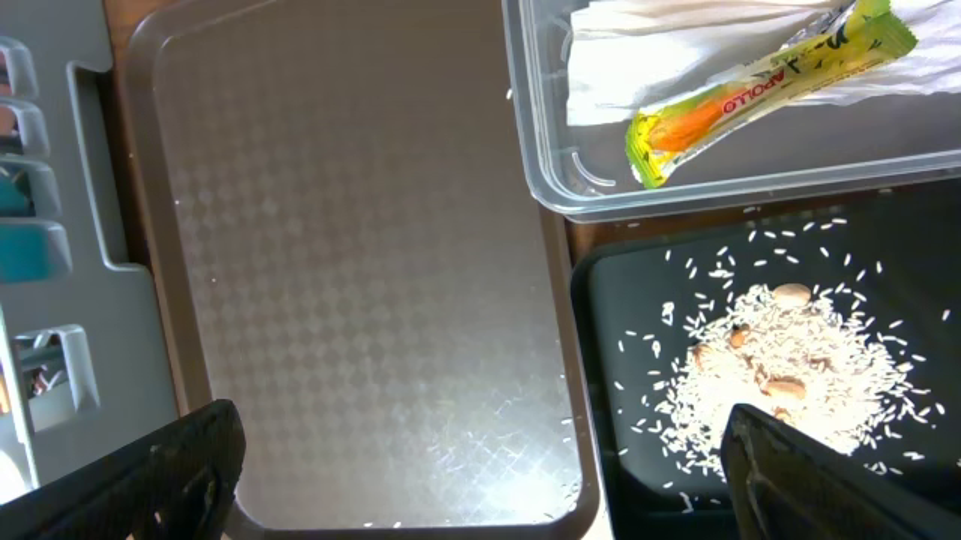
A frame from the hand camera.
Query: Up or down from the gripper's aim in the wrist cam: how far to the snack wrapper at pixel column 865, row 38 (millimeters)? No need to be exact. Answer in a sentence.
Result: The TCP, moving up or down in the tool frame to center on the snack wrapper at pixel column 865, row 38, needs to go 75 millimetres up.
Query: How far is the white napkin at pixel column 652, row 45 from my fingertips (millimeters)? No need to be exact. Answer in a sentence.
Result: From the fingertips, the distance to the white napkin at pixel column 652, row 45 comes to 242 millimetres.
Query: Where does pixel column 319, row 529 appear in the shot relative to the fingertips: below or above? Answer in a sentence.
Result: Pixel column 319, row 529 appears below the fingertips in the shot.
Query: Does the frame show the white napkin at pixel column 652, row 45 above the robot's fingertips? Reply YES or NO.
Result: YES.
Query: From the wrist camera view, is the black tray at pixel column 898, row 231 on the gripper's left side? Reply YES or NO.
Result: NO.
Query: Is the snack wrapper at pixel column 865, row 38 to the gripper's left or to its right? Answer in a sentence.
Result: The side of the gripper that the snack wrapper at pixel column 865, row 38 is on is the right.
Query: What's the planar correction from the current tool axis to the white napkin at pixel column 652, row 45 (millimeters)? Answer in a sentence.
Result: To line the gripper up with the white napkin at pixel column 652, row 45 in its own frame, it should move 92 millimetres right and 72 millimetres up.
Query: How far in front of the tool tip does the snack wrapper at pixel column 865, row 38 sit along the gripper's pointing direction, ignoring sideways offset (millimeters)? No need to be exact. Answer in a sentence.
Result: Looking down the gripper's axis, the fingertips are behind the snack wrapper at pixel column 865, row 38 by 179 millimetres.
